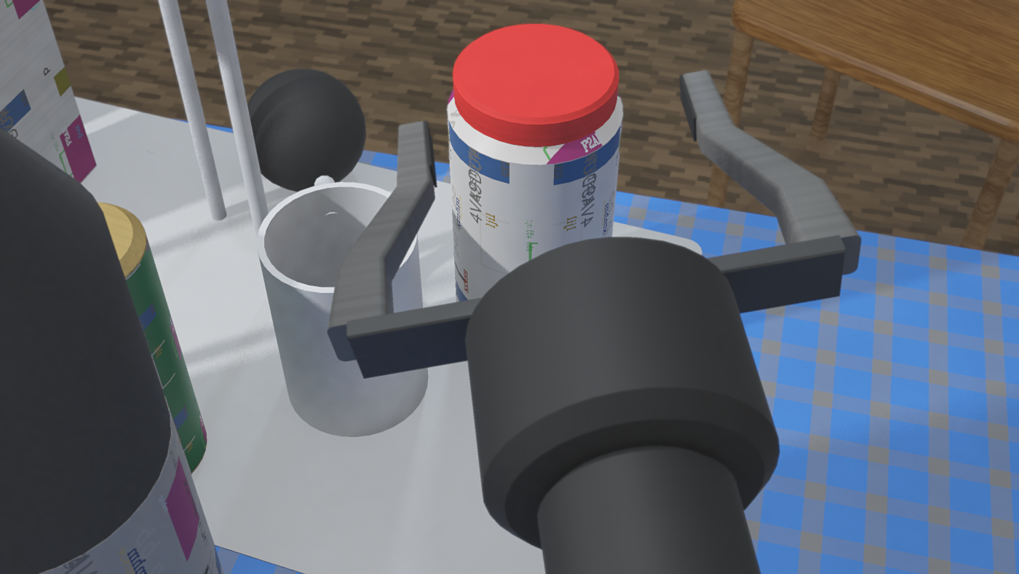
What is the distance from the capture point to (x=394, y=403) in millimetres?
539

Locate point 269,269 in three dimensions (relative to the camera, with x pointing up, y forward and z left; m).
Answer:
(0.007, 0.485, 0.098)

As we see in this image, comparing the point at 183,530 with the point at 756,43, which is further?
the point at 756,43

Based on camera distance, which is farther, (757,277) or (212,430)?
(212,430)

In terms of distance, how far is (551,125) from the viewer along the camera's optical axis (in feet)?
1.523

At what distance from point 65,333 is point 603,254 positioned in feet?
0.426

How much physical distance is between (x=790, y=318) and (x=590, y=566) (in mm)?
376

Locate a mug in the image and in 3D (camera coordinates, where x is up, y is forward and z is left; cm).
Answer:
[303,310], at (-1.0, 48.7, 8.4)

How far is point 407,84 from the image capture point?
2.244 meters

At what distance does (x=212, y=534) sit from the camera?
51.0 cm

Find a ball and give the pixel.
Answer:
(306, 128)

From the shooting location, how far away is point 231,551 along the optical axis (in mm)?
505

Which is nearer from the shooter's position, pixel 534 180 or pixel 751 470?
pixel 751 470

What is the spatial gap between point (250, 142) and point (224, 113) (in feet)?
5.634

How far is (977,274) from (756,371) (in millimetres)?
386

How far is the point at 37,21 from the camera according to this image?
0.598 m

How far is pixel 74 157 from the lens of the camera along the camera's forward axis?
655mm

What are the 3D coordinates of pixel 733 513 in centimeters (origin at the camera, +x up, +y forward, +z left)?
(-4.9, 25.6, -4.8)

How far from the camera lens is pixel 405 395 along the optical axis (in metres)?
0.542
